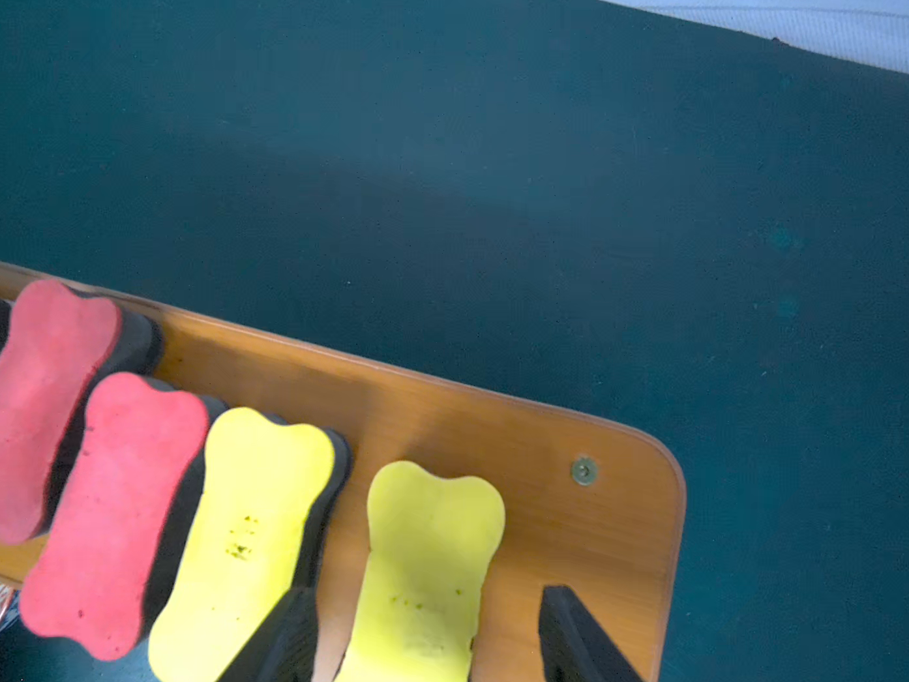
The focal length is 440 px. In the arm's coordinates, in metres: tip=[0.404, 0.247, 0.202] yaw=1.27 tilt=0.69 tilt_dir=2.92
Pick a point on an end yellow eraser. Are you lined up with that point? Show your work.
End yellow eraser: at (420, 549)
Going straight down, the gripper lands at: (434, 602)
Gap right in the picture ≈ -0.003 m
Gap up in the picture ≈ 0.013 m
Picture right, in the arm's axes = (cos(yaw), sin(yaw)) = (cos(1.27), sin(1.27)) = (0.296, 0.955)
Picture up, in the arm's axes = (-sin(yaw), cos(yaw)) = (-0.955, 0.296)
Move = gap right × picture right + gap up × picture up = -0.003 × (0.296, 0.955) + 0.013 × (-0.955, 0.296) = (-0.013, 0.001) m
Target = tip + move = (0.404, 0.247) + (-0.013, 0.001) = (0.391, 0.248) m
Length of the move = √((-0.013)² + 0.001²) = 0.013 m
Lined up (within 0.02 m)? 0.013 < 0.02, so yes
